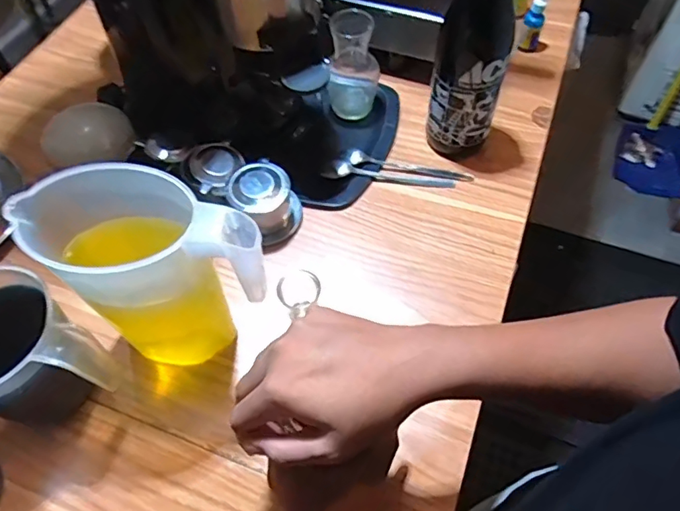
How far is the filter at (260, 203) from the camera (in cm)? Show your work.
Edges: (239, 168), (294, 234)
Actual size across the line of sight ≈ 10.3 cm
Apparent size = √((294 - 239)² + (234 - 168)²) = 86 px
Focal length ≈ 520 px
Depth = focal length × actual size / apparent size = 520 × 10.3 / 86 = 62.3 cm
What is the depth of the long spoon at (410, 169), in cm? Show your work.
Edges: (347, 157), (472, 175)
Actual size across the line of sight ≈ 16.6 cm
Apparent size = √((472 - 347)² + (175 - 157)²) = 126 px
Depth = focal length × actual size / apparent size = 520 × 16.6 / 126 = 68.5 cm
